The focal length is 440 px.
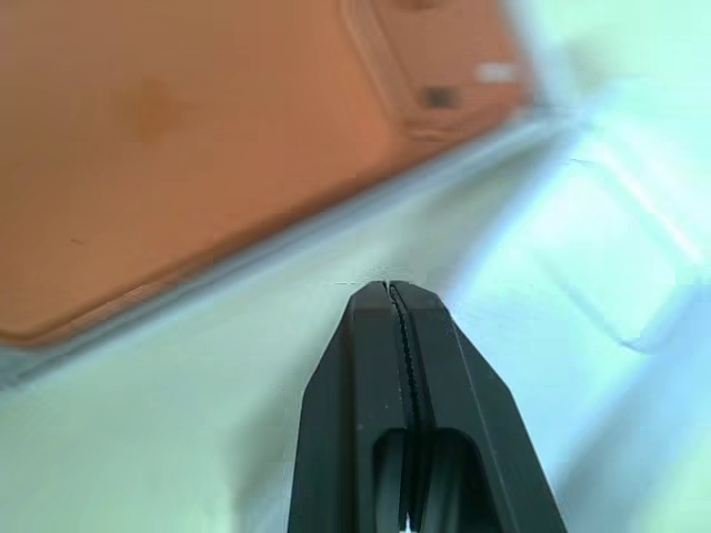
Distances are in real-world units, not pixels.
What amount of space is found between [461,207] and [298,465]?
0.102 metres

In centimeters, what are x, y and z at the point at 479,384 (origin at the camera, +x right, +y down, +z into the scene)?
(1.9, 1.8, 6.5)

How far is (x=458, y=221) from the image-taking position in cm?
13.8

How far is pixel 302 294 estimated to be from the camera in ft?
0.411

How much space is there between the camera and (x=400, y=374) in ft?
0.220

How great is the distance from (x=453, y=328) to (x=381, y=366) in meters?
0.016

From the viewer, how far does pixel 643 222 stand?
15.8cm

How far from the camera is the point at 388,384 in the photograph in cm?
6.3

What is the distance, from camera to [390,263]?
0.434 feet

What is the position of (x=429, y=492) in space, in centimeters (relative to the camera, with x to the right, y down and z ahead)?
(1.1, 3.2, 6.1)

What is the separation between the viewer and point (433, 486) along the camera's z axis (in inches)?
2.38

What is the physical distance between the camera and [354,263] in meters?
0.129

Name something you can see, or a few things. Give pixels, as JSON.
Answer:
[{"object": "phone", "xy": [199, 132]}]
